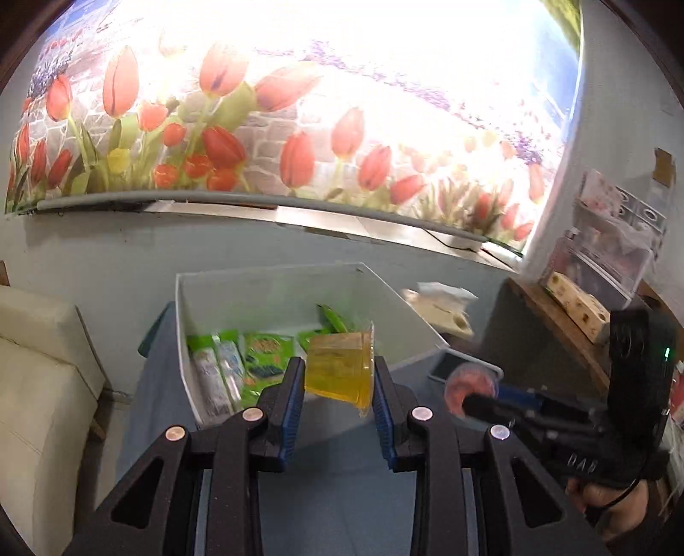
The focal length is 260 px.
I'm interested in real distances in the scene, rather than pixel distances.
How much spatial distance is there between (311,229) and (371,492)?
0.451 m

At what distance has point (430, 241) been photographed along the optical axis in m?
0.639

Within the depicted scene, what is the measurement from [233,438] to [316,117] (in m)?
0.449

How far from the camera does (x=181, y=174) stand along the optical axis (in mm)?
352

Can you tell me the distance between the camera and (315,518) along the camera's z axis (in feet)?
0.647

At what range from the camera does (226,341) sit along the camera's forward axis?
13.96 inches

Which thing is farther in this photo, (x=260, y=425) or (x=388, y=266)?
(x=388, y=266)

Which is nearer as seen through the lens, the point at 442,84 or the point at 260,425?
the point at 260,425

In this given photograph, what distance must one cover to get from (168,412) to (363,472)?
0.242m

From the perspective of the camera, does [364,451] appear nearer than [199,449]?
No

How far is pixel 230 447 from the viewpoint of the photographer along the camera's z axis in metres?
0.064

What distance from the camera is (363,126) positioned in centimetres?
39.0

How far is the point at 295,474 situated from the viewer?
0.777 feet

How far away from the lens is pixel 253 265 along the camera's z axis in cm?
51.3

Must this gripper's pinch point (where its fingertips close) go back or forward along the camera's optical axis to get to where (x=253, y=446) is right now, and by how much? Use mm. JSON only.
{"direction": "back", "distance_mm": 60}

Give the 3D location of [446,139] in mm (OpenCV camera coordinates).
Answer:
(221, -317, 434)

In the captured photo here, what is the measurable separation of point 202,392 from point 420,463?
0.291 m

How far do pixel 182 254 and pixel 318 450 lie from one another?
43.9 centimetres

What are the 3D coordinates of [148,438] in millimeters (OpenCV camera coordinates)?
(-214, 162, 209)

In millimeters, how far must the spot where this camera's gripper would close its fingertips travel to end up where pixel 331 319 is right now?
288

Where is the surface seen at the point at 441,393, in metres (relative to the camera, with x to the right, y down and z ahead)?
(0.172, 0.162, 0.389)

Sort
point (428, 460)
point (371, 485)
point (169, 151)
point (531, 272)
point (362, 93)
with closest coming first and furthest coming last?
point (428, 460), point (371, 485), point (169, 151), point (362, 93), point (531, 272)

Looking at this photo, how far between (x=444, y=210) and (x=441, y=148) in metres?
0.150

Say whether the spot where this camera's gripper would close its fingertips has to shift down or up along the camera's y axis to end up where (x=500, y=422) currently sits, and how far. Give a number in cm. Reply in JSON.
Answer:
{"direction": "down", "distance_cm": 4.7}

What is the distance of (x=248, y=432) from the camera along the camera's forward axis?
0.237 feet

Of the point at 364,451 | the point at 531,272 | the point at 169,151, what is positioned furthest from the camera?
the point at 531,272

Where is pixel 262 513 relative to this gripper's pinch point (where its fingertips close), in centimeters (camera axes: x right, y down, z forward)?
(-7.5, 18.4, 5.7)
